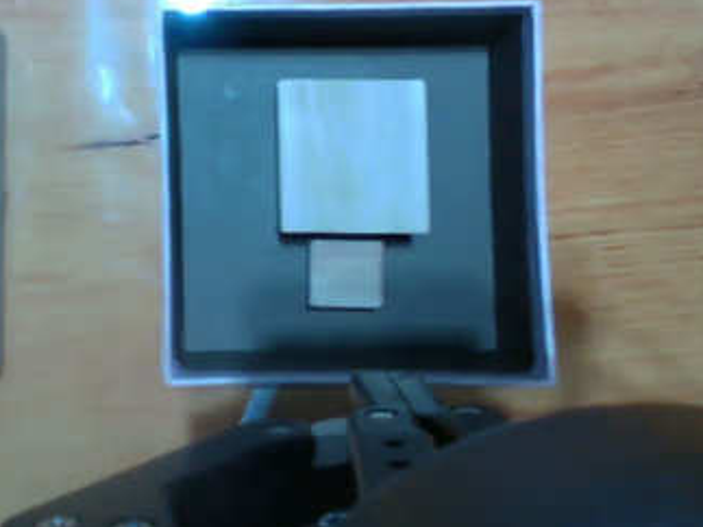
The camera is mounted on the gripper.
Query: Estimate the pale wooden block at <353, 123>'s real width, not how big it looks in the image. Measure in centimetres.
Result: 5.6
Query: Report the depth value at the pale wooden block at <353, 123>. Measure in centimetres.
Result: 38.2
